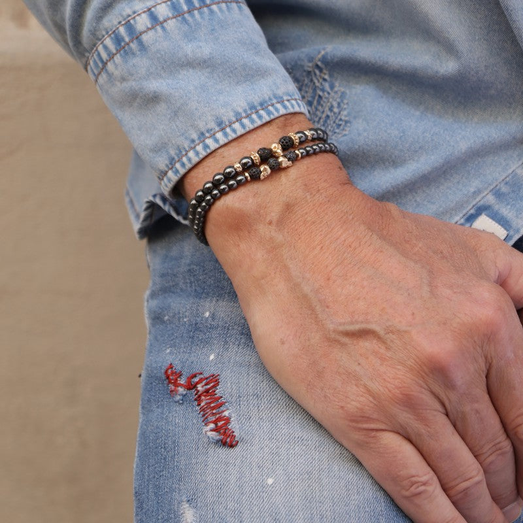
the red embroidered thread on jeans longest dimension ... 0.045 m.
the beaded bracelet at 254,170 real-world length ... 0.064 m.
distance the beaded bracelet at 254,170 to the red embroidered thread on jeans at 204,403 ... 0.103 m.
